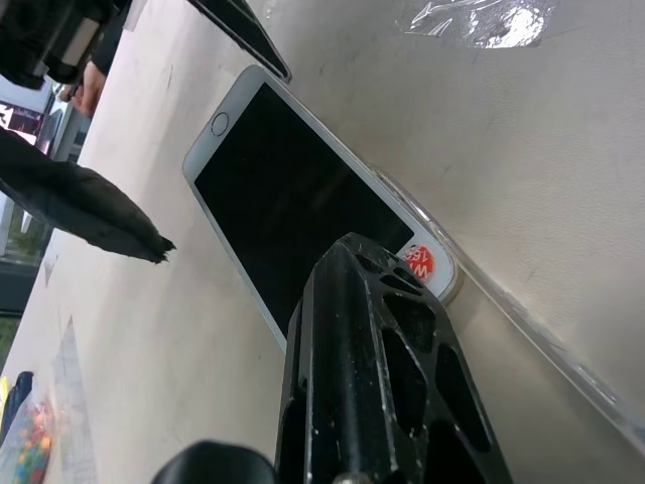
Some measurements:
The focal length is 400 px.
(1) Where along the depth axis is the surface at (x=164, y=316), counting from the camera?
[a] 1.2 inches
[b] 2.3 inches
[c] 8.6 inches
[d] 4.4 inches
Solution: c
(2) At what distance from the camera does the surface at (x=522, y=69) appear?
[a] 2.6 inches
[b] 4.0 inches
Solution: b
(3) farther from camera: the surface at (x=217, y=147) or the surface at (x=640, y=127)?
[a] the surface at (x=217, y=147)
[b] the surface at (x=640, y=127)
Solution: a
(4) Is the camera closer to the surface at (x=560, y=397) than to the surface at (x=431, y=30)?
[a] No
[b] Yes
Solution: b
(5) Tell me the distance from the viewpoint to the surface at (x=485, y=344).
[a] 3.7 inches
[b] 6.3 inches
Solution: a
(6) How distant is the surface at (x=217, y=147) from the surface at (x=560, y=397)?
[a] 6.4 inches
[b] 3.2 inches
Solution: a
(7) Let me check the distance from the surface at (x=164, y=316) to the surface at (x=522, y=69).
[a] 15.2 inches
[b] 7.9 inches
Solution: b
